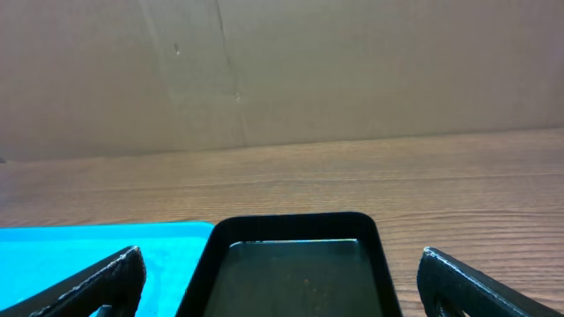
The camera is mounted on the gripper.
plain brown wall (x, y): column 335, row 71
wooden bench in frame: yes
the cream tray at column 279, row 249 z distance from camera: cream tray not visible
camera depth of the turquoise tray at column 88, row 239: 0.413 meters
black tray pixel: column 291, row 219
